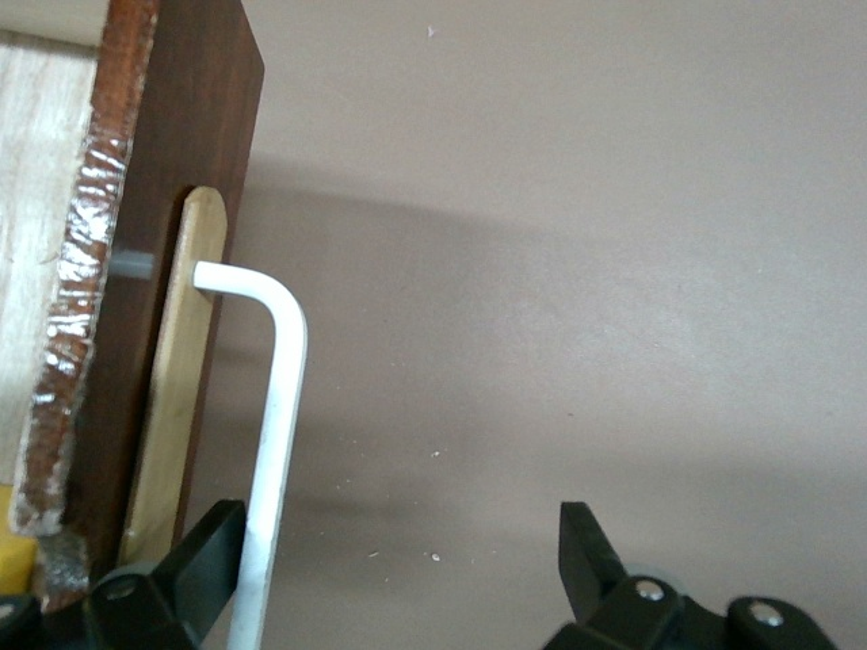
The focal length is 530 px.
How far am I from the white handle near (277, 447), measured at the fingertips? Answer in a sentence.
Distance is 53mm.
